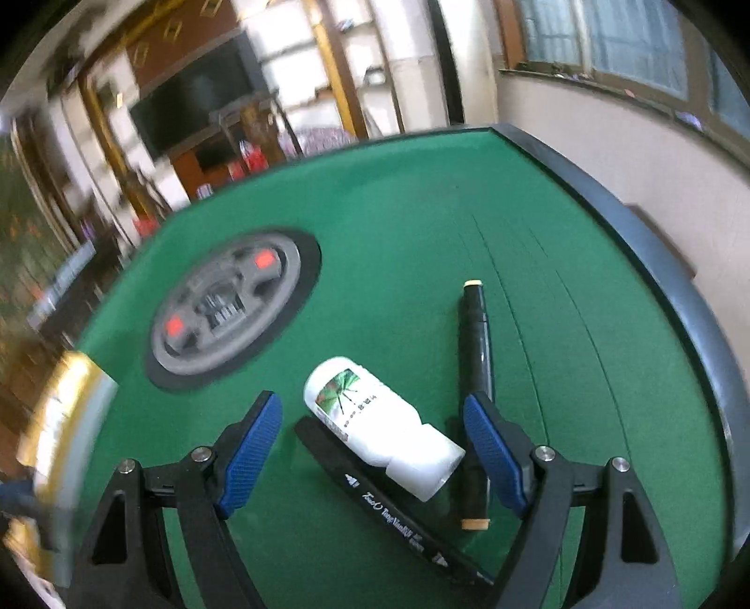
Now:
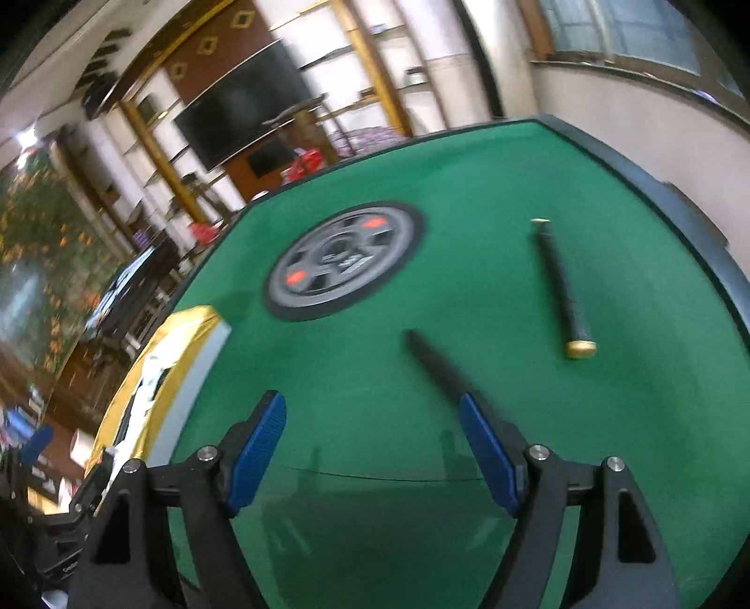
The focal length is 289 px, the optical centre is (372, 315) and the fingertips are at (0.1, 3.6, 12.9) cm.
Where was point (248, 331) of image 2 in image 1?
[127, 390]
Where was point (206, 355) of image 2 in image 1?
[88, 418]
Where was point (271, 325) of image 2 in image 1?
[145, 388]
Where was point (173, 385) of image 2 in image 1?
[64, 443]
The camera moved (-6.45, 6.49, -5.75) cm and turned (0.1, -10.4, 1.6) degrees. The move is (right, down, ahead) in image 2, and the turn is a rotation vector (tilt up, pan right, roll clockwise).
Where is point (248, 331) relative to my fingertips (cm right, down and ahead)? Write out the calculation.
Same point in image 1: (127, 390)
Lens distortion: too large to triangulate
Depth by eye: about 30.9 cm
Right of the camera: about -14.3 cm
Down from the camera: about 1.8 cm
From the fingertips = (right, down, depth) - fingertips = (-14.3, 1.8, 30.9) - (0.1, 3.6, 12.9) = (-14.4, -1.8, 18.0) cm
Between the fingers? no
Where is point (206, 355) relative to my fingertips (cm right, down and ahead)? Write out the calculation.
Same point in image 1: (88, 418)
Lens distortion: too large to triangulate
Depth by eye: about 28.7 cm
Right of the camera: about -18.8 cm
Down from the camera: about 4.5 cm
From the fingertips = (right, down, depth) - fingertips = (-18.8, 4.5, 28.7) - (0.1, 3.6, 12.9) = (-18.9, 0.9, 15.8) cm
Between the fingers? no
